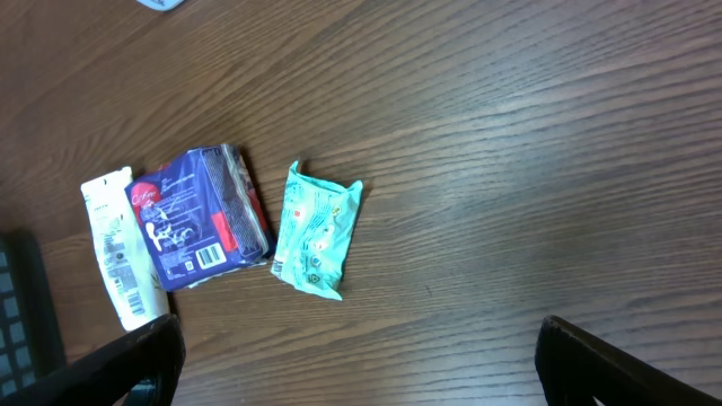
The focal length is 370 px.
1. Would the white Pantene tube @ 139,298 have to move leftward in the picture to reach its centre?
no
2. If you had to nudge the white Pantene tube out of the gripper's reach, which direction, right or left, in the camera frame would you nudge it?
left
3. Once the picture is rotated 180 degrees, which would have the larger top-origin y pixel value, the white Pantene tube or the teal packet @ 322,203?
the teal packet
